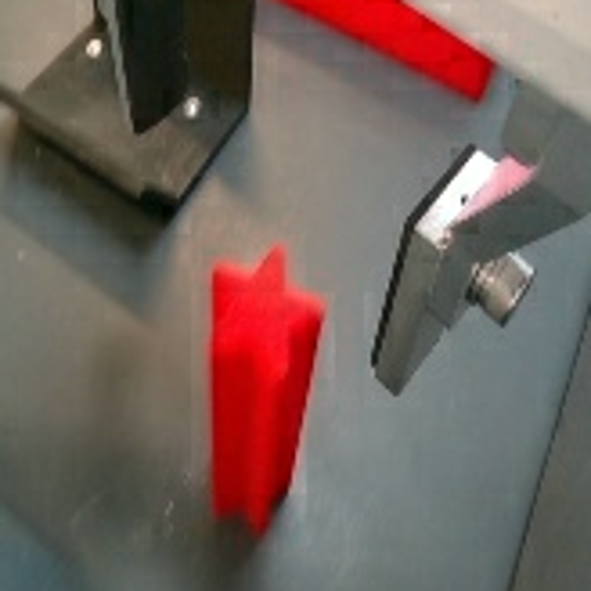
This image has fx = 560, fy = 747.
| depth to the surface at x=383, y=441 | 26 cm |
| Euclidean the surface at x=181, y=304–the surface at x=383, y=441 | 11 cm |
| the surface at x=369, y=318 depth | 29 cm |
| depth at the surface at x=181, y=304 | 28 cm |
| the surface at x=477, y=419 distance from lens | 27 cm |
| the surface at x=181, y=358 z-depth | 27 cm |
